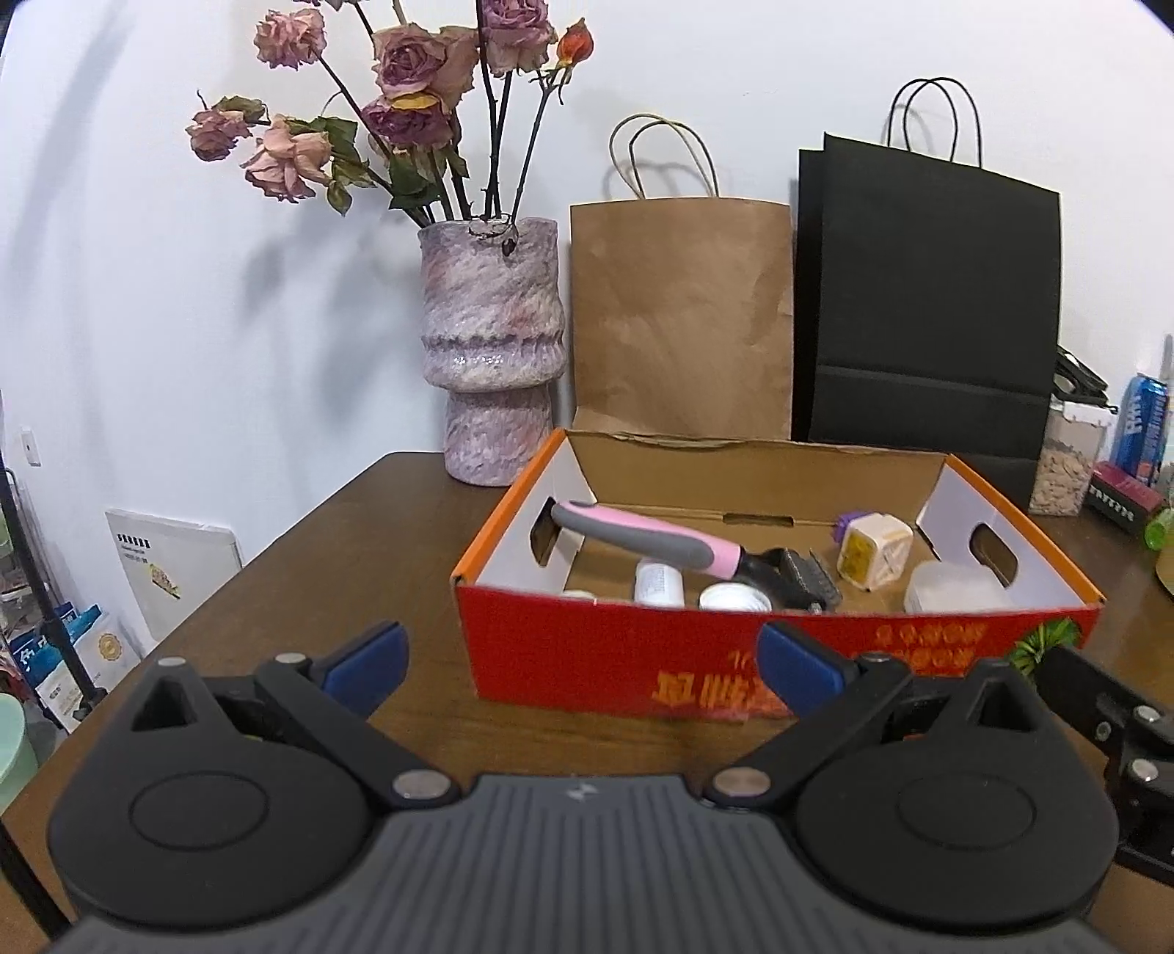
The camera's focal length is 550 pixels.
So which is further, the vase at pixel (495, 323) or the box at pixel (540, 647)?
vase
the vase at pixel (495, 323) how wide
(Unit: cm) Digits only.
12.3
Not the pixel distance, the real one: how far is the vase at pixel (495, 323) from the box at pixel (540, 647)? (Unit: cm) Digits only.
28.8
